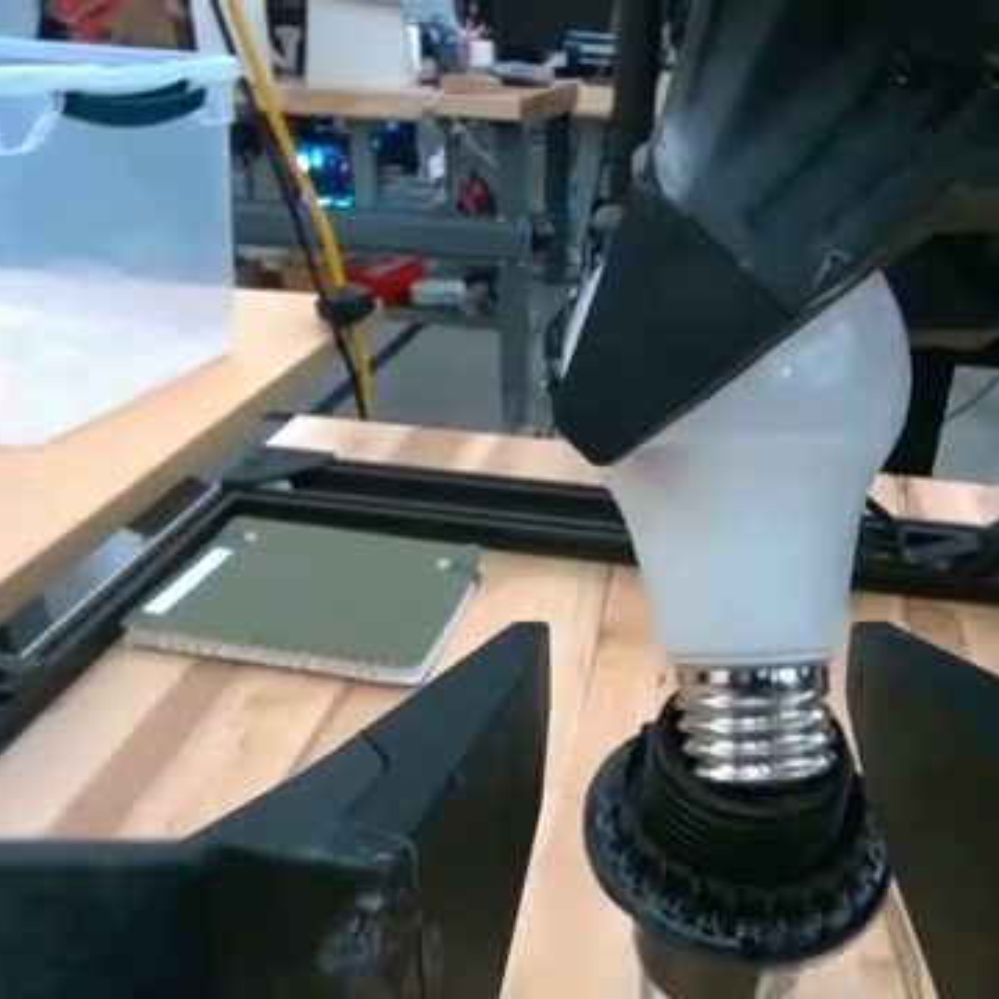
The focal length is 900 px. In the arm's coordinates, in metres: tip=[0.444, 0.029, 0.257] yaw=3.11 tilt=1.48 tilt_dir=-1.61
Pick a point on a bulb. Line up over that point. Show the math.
Bulb: at (742, 487)
Spot straight below the gripper: (684, 953)
Offset right in the image ≈ 0.005 m
Offset up in the image ≈ 0.027 m
Image right, in the arm's axes = (cos(yaw), sin(yaw)) = (cos(3.11), sin(3.11)) = (-1.000, 0.032)
Image up, in the arm's axes = (-sin(yaw), cos(yaw)) = (-0.032, -1.000)
Move = offset right · image right + offset up · image up = 0.005 · (-1.000, 0.032) + 0.027 · (-0.032, -1.000) = (-0.006, -0.027) m
Goal = tip + move = (0.444, 0.029) + (-0.006, -0.027) = (0.438, 0.002) m
Distance to move = √((-0.006)² + (-0.027)²) = 0.028 m
Lined up before the move (within 0.02 m)? 0.028 ≥ 0.02, so no
